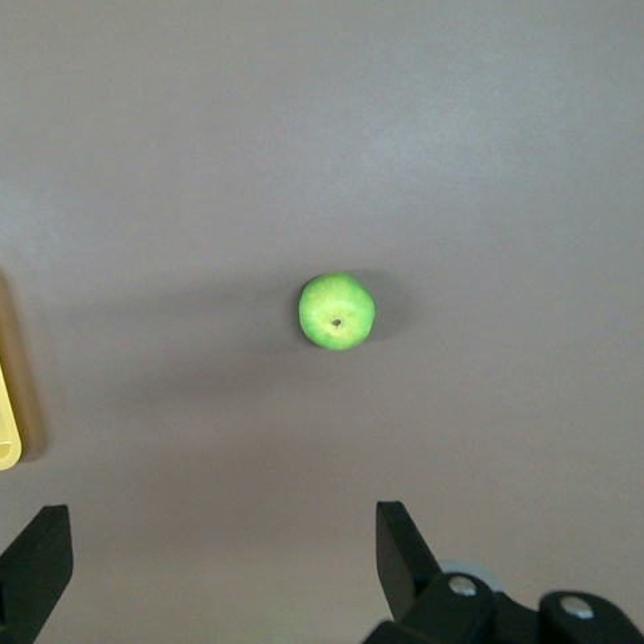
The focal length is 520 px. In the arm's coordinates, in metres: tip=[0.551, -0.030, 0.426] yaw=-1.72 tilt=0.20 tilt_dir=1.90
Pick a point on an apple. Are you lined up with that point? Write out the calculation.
Apple: at (337, 307)
Spot straight below the gripper: (308, 308)
Error right in the picture ≈ 0.029 m
Error up in the picture ≈ 0.002 m
Picture right, in the arm's axes = (cos(yaw), sin(yaw)) = (cos(-1.72), sin(-1.72)) = (-0.149, -0.989)
Picture up, in the arm's axes = (-sin(yaw), cos(yaw)) = (0.989, -0.149)
Move = error right × picture right + error up × picture up = 0.029 × (-0.149, -0.989) + 0.002 × (0.989, -0.149) = (-0.002, -0.029) m
New position = tip + move = (0.551, -0.030) + (-0.002, -0.029) = (0.549, -0.059) m
Length of the move = √((-0.002)² + (-0.029)²) = 0.029 m
Lined up (within 0.02 m)? 0.029 ≥ 0.02, so no
